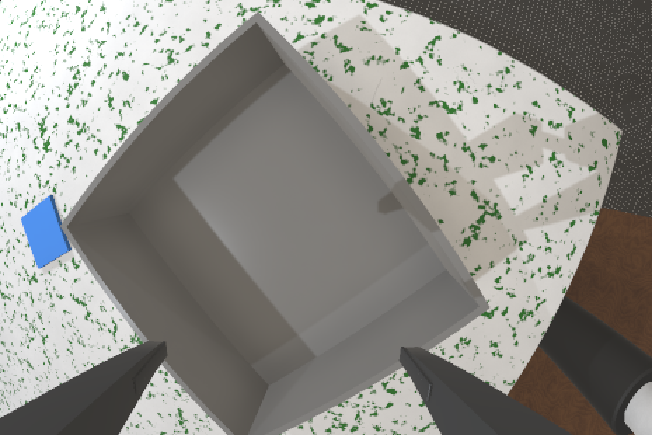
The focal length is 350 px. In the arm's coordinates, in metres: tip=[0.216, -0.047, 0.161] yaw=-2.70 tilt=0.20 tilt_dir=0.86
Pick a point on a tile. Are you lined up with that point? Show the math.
Tile: pixel (45, 232)
Spot straight below the gripper: (317, 271)
Gap right in the image ~ -0.278 m
Gap up in the image ~ 0.020 m
Image right, in the arm's axes = (cos(yaw), sin(yaw)) = (cos(-2.70), sin(-2.70)) = (-0.904, -0.427)
Image up, in the arm's axes = (-sin(yaw), cos(yaw)) = (0.427, -0.904)
Move = gap right * image right + gap up * image up = -0.278 * (-0.904, -0.427) + 0.020 * (0.427, -0.904) = (0.260, 0.101) m
Goal = tip + move = (0.216, -0.047) + (0.260, 0.101) = (0.476, 0.054) m
Length of the move = sqrt(0.260**2 + 0.101**2) = 0.279 m
Lined up (within 0.02 m)? 0.279 >= 0.02, so no
